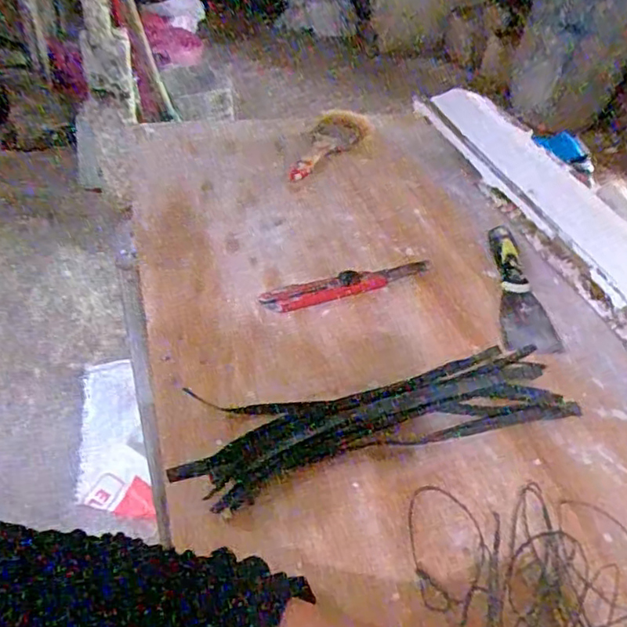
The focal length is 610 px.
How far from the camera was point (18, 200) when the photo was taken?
2.186 meters

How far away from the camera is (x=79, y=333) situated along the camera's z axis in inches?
66.59

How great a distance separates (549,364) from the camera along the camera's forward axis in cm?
56.7

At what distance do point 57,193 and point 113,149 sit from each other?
0.324m

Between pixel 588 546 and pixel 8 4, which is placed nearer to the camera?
pixel 588 546

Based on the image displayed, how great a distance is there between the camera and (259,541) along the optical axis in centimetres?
42.3

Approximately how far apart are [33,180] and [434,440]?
212.5 cm

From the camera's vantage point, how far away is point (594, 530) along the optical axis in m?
0.453

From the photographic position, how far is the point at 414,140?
90.3 cm

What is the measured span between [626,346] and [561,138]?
6.155 ft

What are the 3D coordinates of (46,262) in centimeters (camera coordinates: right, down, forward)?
(-84.2, -16.2, 191.3)

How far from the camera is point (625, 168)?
260.8cm

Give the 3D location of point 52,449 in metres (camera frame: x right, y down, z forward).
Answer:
(-0.601, 0.313, 1.393)

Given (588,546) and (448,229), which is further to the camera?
(448,229)

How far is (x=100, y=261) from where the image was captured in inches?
74.32

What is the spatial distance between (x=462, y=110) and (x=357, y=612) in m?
0.781

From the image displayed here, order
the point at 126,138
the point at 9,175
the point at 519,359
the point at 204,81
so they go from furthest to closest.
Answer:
1. the point at 204,81
2. the point at 9,175
3. the point at 126,138
4. the point at 519,359

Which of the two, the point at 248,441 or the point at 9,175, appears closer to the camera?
the point at 248,441

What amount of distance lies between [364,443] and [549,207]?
484 millimetres

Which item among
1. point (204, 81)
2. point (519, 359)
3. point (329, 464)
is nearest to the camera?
point (329, 464)

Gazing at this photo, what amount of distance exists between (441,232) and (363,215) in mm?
98

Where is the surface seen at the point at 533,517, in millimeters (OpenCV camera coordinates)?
(166, 154, 458)

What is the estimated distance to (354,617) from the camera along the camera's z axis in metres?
0.394
